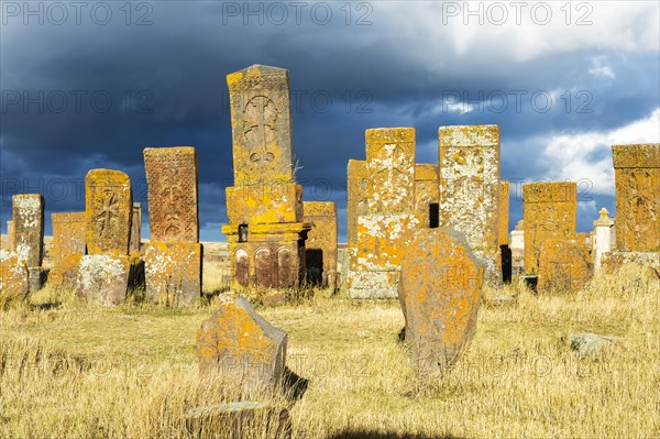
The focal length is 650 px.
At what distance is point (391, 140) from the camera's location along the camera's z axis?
1137 cm

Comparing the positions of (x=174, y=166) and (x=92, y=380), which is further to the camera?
(x=174, y=166)

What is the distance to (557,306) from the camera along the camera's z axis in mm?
9414

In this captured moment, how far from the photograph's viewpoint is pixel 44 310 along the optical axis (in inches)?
434

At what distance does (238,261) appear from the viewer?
454 inches

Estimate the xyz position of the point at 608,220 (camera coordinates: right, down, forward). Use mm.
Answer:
(10192, 40, 23859)

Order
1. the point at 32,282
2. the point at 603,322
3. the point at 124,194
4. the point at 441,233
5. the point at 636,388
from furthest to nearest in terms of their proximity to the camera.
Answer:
the point at 32,282 → the point at 124,194 → the point at 603,322 → the point at 441,233 → the point at 636,388

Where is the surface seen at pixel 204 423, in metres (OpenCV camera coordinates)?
(-0.73, 1.18, 3.79)

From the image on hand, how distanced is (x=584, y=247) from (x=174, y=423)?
8999 mm

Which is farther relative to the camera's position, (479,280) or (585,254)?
(585,254)

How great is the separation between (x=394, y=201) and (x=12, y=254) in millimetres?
6807

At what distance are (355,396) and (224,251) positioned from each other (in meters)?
35.6

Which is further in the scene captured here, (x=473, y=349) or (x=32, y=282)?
(x=32, y=282)

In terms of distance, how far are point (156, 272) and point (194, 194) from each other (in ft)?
5.23

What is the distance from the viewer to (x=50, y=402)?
491cm

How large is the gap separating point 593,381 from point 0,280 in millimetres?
9968

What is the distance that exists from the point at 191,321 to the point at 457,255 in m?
5.41

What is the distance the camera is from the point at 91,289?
12.3 m

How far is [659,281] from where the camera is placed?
1092 cm

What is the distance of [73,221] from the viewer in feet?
68.9

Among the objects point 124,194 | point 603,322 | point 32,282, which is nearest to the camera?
point 603,322

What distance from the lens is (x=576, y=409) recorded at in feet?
15.4

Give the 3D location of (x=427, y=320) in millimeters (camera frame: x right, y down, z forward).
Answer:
(876, 911, 5875)
